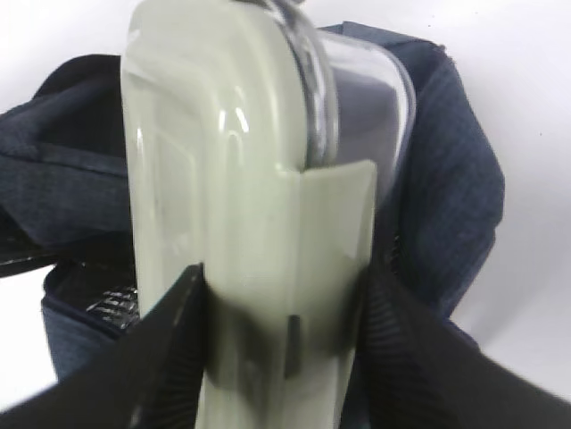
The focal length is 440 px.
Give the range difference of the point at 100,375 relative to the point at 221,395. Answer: About -4.1 cm.
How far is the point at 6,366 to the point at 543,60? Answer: About 46.7 cm.
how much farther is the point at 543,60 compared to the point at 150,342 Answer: About 23.4 cm.
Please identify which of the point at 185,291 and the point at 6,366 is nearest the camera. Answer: The point at 185,291.
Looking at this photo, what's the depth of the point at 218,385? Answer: About 10.8 cm.
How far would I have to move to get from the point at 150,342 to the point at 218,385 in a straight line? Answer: About 3.7 cm.
